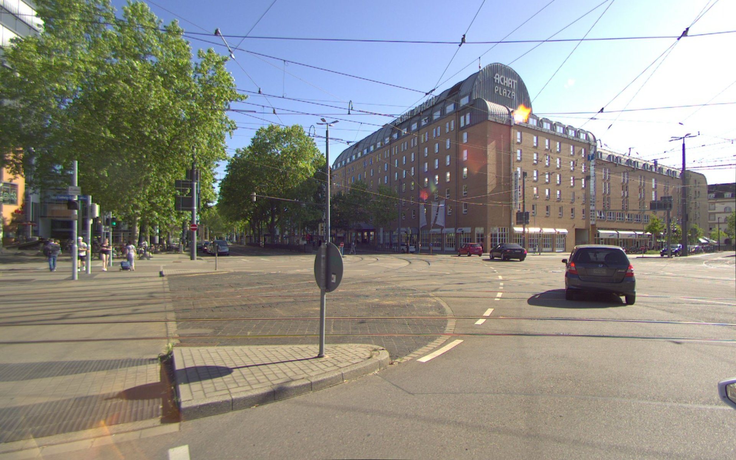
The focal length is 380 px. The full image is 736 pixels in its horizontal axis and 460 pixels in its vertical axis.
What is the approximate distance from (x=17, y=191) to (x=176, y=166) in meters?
42.9

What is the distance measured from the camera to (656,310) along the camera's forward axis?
8.57m

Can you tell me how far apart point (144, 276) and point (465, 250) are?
33947 millimetres

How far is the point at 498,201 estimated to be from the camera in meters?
58.3

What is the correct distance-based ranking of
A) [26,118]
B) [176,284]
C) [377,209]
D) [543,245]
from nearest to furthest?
[176,284], [26,118], [377,209], [543,245]

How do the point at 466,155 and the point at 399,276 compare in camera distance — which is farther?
the point at 466,155

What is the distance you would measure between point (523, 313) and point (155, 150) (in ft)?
109

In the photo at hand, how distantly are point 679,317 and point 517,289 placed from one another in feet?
14.8

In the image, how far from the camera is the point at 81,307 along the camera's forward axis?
8.75 m

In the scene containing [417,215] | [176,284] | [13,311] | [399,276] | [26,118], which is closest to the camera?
[13,311]

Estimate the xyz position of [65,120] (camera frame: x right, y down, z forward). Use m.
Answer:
(-23.27, -8.20, 28.79)

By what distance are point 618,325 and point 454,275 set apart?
9712 mm

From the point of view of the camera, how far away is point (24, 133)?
2675cm

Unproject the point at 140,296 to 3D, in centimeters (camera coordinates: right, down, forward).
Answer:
(-635, 170, 1042)

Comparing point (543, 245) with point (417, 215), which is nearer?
point (543, 245)

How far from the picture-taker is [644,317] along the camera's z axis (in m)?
7.89

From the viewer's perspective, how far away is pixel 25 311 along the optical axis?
27.1 feet

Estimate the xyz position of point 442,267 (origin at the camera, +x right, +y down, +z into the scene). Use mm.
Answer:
(3960, 1841, 20786)

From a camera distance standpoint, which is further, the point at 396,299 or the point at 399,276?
the point at 399,276

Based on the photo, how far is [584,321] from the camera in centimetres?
755

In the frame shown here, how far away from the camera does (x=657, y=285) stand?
13318 millimetres

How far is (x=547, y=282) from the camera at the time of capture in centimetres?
1411

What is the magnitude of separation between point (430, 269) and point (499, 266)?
16.4 ft
